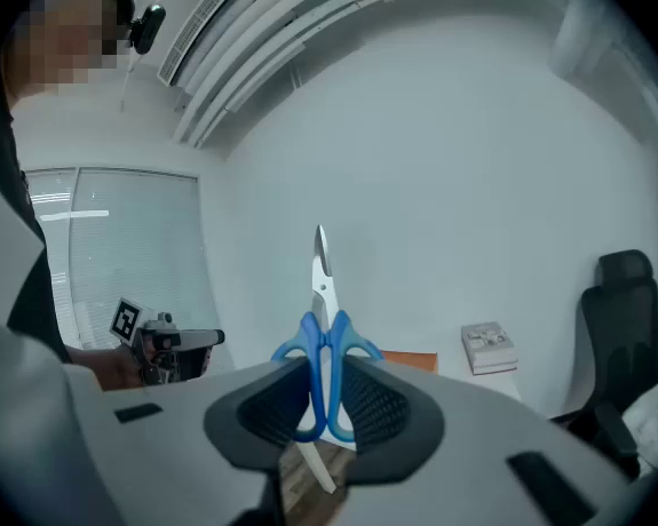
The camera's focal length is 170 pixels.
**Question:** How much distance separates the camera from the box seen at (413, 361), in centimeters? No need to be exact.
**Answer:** 55 centimeters

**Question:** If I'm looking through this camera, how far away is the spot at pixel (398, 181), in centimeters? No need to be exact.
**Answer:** 76 centimeters

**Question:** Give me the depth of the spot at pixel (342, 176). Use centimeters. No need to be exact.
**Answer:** 90 centimeters

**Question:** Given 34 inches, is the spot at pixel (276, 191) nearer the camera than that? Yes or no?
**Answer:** no

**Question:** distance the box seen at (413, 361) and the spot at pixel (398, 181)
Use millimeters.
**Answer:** 788 millimeters

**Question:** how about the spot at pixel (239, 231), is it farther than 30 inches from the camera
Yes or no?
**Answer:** yes

